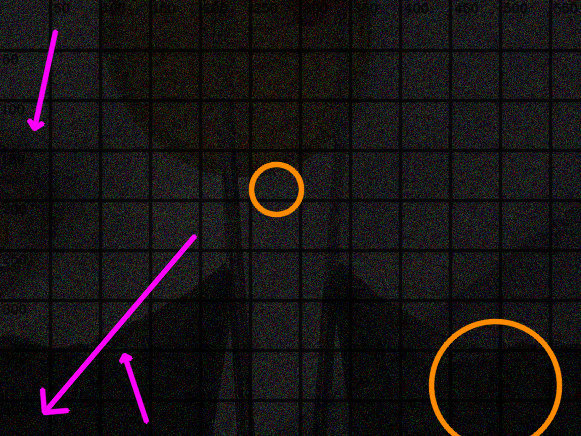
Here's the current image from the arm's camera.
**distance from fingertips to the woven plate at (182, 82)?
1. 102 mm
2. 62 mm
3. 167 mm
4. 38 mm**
3

